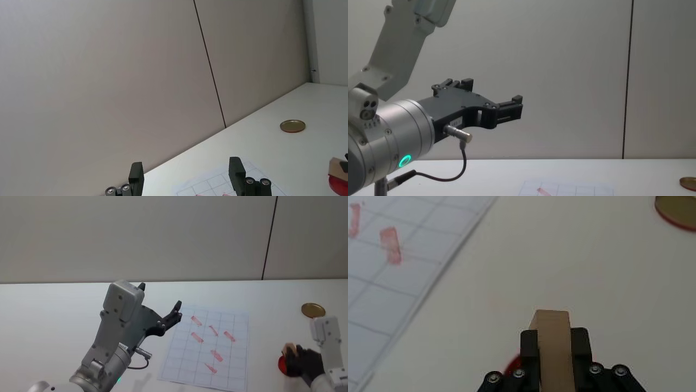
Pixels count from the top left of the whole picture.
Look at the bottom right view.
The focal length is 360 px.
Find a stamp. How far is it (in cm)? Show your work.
Position in the image: (551, 343)
Edge pixels: (540, 361), (572, 359)
Span in the image = √((572 − 540)² + (361 − 359)²) = 32 px
Physical span ≈ 1.4 cm
Depth = focal length × physical span / span in the image = 360 × 1.4 / 32 = 15.7 cm
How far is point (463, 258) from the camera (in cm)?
28.1
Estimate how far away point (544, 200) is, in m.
0.344
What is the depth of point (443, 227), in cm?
30.2
